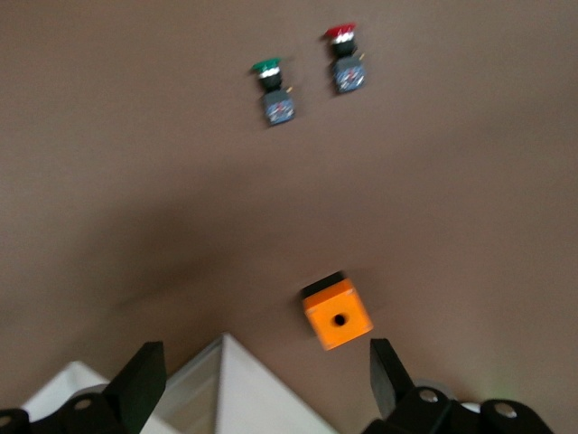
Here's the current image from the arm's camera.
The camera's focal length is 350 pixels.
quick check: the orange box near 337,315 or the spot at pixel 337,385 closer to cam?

orange box near 337,315

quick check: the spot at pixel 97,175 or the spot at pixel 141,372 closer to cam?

spot at pixel 141,372

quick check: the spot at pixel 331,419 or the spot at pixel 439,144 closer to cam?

spot at pixel 439,144

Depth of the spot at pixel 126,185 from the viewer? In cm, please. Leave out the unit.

48.3

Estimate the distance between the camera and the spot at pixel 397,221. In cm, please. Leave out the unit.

53.7

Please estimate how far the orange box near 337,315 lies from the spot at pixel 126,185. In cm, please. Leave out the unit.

35.1

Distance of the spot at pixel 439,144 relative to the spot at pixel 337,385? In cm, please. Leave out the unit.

43.8

